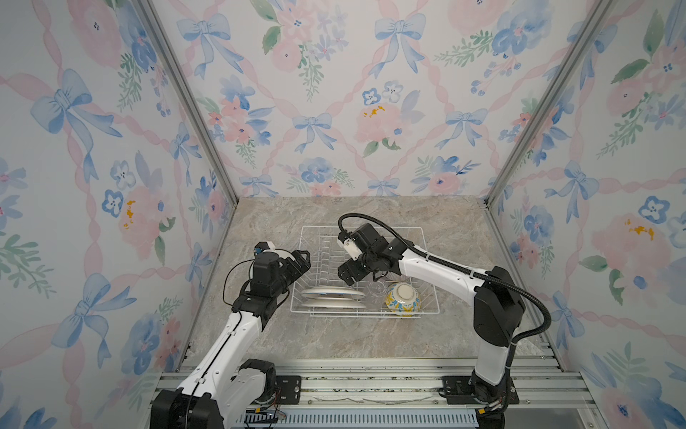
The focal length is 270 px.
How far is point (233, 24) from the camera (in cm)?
75.1
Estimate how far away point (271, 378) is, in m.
0.67
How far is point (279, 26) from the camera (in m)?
0.75
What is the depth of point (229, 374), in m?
0.47
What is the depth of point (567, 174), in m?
0.82
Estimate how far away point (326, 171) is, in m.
1.15
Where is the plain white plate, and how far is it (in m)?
(334, 301), 0.930 m
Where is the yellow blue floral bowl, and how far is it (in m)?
(402, 299), 0.851 m
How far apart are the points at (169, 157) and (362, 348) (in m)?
0.84
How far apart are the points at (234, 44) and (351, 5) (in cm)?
35.3
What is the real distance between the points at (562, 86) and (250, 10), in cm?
94.9
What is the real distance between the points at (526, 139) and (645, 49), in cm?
37.3
